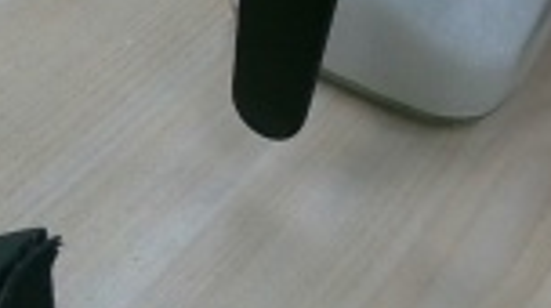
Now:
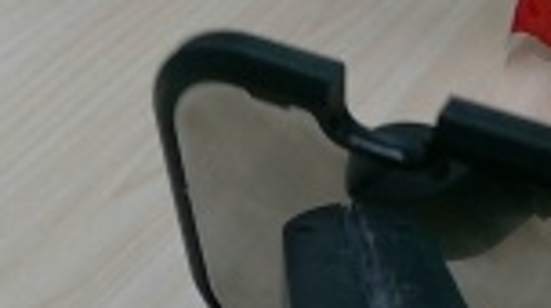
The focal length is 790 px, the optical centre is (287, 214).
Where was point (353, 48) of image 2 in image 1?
out of view
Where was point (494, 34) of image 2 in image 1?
out of view
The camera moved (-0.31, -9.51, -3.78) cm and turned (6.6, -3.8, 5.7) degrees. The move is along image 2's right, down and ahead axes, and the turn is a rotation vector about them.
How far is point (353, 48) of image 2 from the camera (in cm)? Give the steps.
Same point in image 1: out of view, so can't triangulate
Estimated depth ~ 37.8 cm
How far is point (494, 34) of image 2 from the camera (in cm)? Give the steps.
Same point in image 1: out of view, so can't triangulate
Estimated depth ~ 38.1 cm
